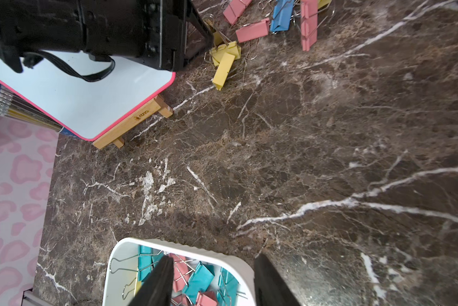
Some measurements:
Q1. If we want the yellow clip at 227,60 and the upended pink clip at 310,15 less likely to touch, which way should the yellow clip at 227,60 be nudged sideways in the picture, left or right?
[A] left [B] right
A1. A

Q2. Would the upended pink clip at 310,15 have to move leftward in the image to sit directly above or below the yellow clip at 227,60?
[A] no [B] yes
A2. B

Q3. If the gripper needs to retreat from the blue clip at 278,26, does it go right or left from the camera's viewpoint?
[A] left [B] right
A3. A

